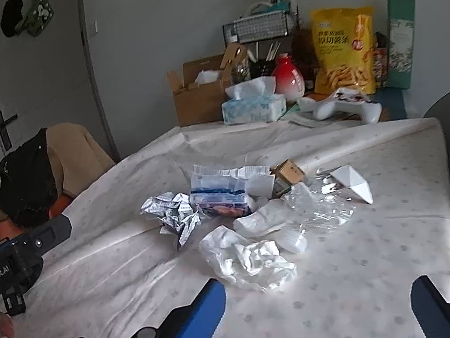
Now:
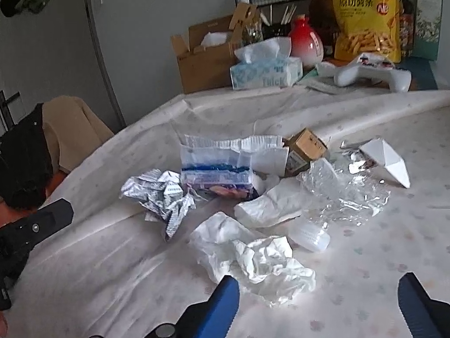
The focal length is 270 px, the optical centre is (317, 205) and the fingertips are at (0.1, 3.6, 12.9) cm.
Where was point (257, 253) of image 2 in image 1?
[253, 253]
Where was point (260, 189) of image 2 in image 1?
[253, 207]
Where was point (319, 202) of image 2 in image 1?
[299, 215]
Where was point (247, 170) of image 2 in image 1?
[243, 193]
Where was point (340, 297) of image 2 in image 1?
[316, 284]
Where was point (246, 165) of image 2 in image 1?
[242, 189]
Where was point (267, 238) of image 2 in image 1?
[260, 242]
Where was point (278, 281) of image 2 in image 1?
[269, 273]
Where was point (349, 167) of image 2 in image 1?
[322, 188]
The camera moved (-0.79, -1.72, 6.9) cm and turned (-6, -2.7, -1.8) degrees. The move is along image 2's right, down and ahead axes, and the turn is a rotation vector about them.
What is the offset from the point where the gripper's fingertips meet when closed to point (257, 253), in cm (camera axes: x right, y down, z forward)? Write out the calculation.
Same point in image 1: (253, 253)
Lens distortion: small
With the camera's turn undone = (253, 253) rotated by (6, 2.7, 1.8) degrees = (266, 222)
Disparity in y = 222 - 253 = -31 px
Pixels from centre = 222 - 205 = 17 px
Depth = (focal length · move down - pixels from centre · move ahead) / disparity = (270 · (-1.72) - 17 · 6.9) / (-31) = (-464.4 - 117.3) / (-31) = -581.7 / (-31) = 18.8 cm
Right of the camera ≈ -4.3 cm
Down from the camera ≈ 3.4 cm
Offset = (right, down, depth) - fingertips = (-4.3, 3.4, 18.8) - (0.1, 3.6, 12.9) = (-4.4, -0.2, 5.9) cm
Would closing now pinch that exact spot? no
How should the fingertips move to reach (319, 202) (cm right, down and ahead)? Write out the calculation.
Same point in image 1: (299, 215)
Lens distortion: too large to triangulate
Estimated depth ≈ 22.6 cm
Right of the camera = (x - centre x) · depth / focal length = (319 - 317) · 22.6 / 270 = 0.2 cm
Down from the camera = (y - centre y) · depth / focal length = (202 - 205) · 22.6 / 270 = -0.3 cm
Offset = (right, down, depth) - fingertips = (0.2, -0.3, 22.6) - (0.1, 3.6, 12.9) = (0.1, -3.9, 9.7) cm
Would closing now pinch that exact spot? no
